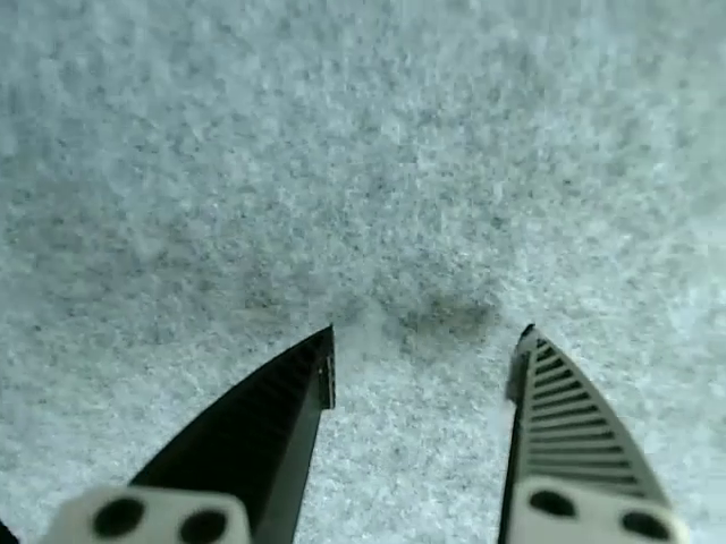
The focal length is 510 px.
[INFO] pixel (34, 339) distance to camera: 14 cm
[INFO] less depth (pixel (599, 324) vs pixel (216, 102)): pixel (216, 102)
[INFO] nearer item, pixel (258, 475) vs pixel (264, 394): pixel (258, 475)
